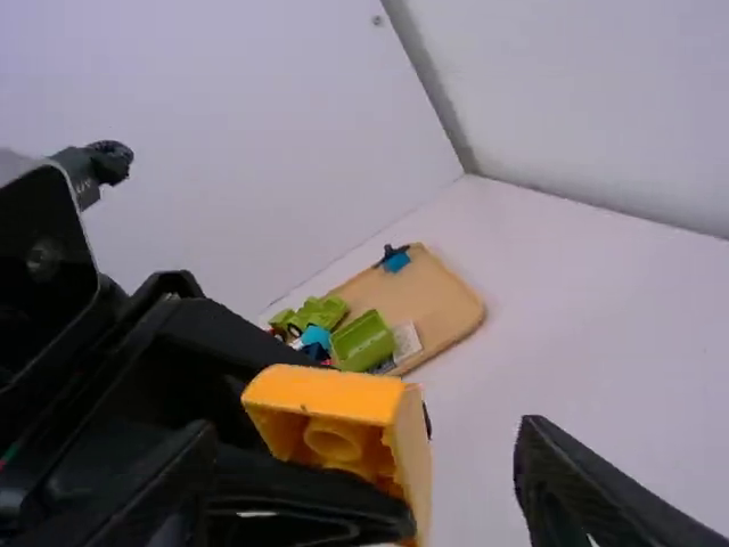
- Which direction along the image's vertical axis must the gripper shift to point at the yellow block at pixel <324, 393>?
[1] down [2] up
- 2
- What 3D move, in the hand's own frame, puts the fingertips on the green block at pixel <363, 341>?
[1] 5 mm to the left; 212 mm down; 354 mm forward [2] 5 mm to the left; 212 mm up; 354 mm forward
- 1
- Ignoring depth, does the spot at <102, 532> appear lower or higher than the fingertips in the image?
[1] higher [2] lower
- 2
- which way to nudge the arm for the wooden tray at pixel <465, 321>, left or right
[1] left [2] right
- 2
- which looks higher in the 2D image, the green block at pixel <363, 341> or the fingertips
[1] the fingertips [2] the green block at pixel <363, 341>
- 2
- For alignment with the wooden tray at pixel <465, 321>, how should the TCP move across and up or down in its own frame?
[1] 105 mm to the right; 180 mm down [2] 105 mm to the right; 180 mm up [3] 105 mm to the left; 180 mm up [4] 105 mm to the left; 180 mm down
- 1
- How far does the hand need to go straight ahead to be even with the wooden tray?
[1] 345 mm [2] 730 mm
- 1
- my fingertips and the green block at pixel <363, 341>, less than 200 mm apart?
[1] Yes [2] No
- 2
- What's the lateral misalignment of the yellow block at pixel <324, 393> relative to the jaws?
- 9 mm to the left.
